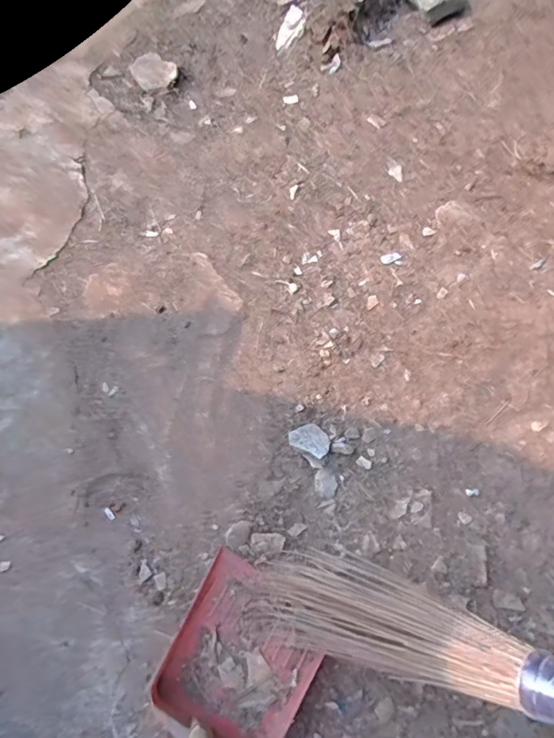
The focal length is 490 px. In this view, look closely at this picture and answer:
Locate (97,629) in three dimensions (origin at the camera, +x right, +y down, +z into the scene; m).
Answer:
(-0.348, 0.505, 0.952)

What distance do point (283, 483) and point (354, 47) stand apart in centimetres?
129.7

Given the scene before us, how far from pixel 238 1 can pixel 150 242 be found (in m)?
1.043

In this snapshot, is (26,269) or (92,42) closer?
(26,269)

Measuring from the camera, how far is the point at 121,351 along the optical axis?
116.2 centimetres

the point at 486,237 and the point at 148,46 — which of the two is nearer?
the point at 486,237

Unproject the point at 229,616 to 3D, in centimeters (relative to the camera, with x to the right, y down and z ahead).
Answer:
(-8.9, 46.1, 91.8)

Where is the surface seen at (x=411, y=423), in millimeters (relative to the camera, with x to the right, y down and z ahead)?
(292, 118, 1069)

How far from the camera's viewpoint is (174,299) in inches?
47.11

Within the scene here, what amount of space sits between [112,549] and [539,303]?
3.513ft

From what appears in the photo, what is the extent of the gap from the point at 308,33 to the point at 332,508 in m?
1.411

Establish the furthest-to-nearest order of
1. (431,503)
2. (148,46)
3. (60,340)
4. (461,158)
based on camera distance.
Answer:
(148,46)
(461,158)
(60,340)
(431,503)

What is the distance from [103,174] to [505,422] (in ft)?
3.931

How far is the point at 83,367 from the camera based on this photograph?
1146mm

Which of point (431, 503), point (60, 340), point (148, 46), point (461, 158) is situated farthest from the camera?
point (148, 46)

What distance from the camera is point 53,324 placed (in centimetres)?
118.3

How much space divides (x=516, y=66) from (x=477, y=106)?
17.0cm

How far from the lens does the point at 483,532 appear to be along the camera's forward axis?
986 mm

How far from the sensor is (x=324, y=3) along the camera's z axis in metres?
1.495

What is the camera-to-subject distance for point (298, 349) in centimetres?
112.9

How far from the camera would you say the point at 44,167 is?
134.5 centimetres

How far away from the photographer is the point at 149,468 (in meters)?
1.054

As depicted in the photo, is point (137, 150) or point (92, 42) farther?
point (92, 42)
